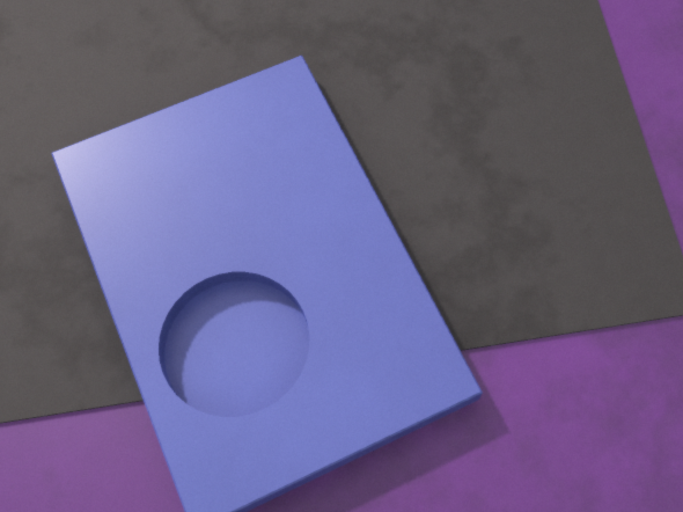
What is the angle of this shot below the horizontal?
about 67 degrees
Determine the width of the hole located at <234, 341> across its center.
about 4.4 centimetres
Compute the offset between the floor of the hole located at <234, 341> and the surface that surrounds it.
about 0.8 centimetres
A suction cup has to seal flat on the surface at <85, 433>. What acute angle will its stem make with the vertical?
about 0 degrees
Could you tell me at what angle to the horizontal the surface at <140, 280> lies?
about 0 degrees
